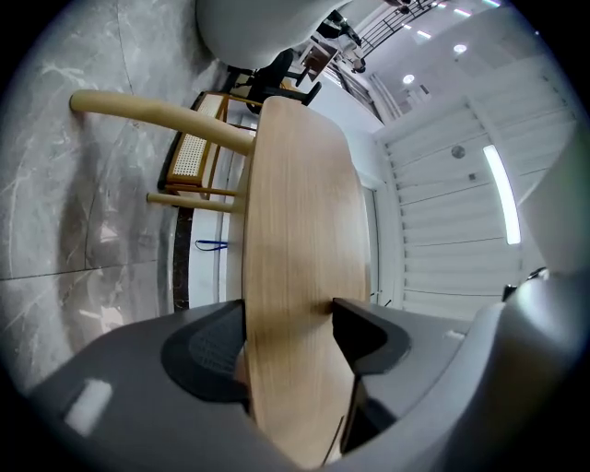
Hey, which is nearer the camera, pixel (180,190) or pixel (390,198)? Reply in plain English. Of pixel (390,198) and pixel (180,190), the one nearer the lens is pixel (180,190).
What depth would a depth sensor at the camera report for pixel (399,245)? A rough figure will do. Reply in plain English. Looking through the camera, pixel (399,245) is about 2.0 m away.
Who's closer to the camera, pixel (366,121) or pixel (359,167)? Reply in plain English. Depth-wise, of pixel (366,121) and pixel (359,167), the nearer is pixel (359,167).
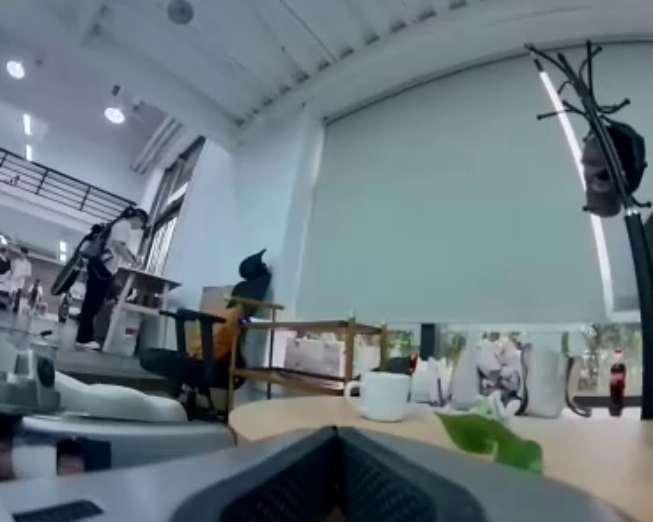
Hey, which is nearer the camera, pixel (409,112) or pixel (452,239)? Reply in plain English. Of pixel (452,239) and pixel (409,112), the one nearer the lens is pixel (452,239).
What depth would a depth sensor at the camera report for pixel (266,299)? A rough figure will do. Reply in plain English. Looking through the camera, pixel (266,299) is about 1.8 m away.
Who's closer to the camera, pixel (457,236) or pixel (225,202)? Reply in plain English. Depth-wise, of pixel (457,236) and pixel (225,202), the nearer is pixel (457,236).
